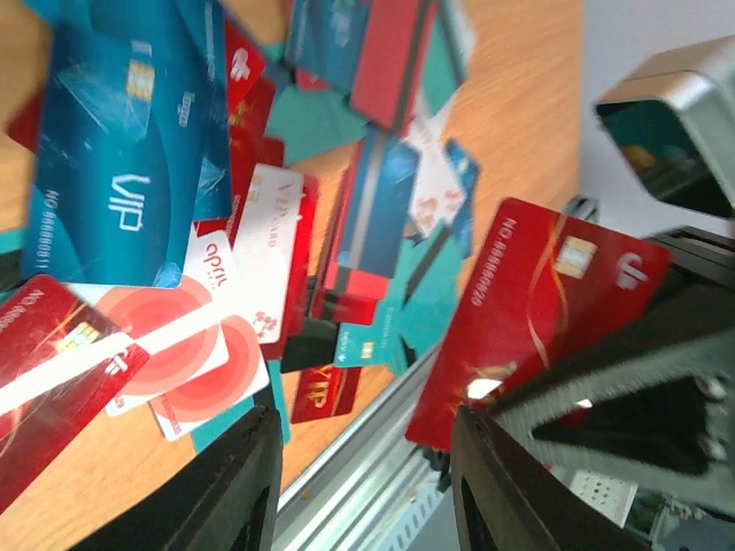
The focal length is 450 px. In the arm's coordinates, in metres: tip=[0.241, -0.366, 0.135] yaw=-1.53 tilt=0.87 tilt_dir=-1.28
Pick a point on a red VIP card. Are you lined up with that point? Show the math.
Red VIP card: at (67, 358)
Where the gripper would land if lowered vertically: (129, 303)
Error right in the picture ≈ -0.024 m
Error up in the picture ≈ -0.016 m
Picture right, in the arm's axes = (cos(yaw), sin(yaw)) = (cos(-1.53), sin(-1.53)) = (0.041, -0.999)
Picture up, in the arm's axes = (-sin(yaw), cos(yaw)) = (0.999, 0.041)
Move = error right * picture right + error up * picture up = -0.024 * (0.041, -0.999) + (-0.016) * (0.999, 0.041) = (-0.017, 0.023) m
Target = tip + move = (0.241, -0.366) + (-0.017, 0.023) = (0.224, -0.343) m
Distance to move = sqrt((-0.017)^2 + 0.023^2) = 0.029 m
Lined up (within 0.02 m)? 0.029 >= 0.02, so no
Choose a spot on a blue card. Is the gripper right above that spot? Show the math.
Blue card: at (118, 160)
Where the gripper would land if lowered vertically: (129, 303)
Error right in the picture ≈ 0.001 m
Error up in the picture ≈ 0.055 m
Picture right, in the arm's axes = (cos(yaw), sin(yaw)) = (cos(-1.53), sin(-1.53)) = (0.041, -0.999)
Picture up, in the arm's axes = (-sin(yaw), cos(yaw)) = (0.999, 0.041)
Move = error right * picture right + error up * picture up = 0.001 * (0.041, -0.999) + 0.055 * (0.999, 0.041) = (0.055, 0.001) m
Target = tip + move = (0.241, -0.366) + (0.055, 0.001) = (0.296, -0.365) m
Distance to move = sqrt(0.055^2 + 0.001^2) = 0.055 m
Lined up (within 0.02 m)? 0.055 >= 0.02, so no
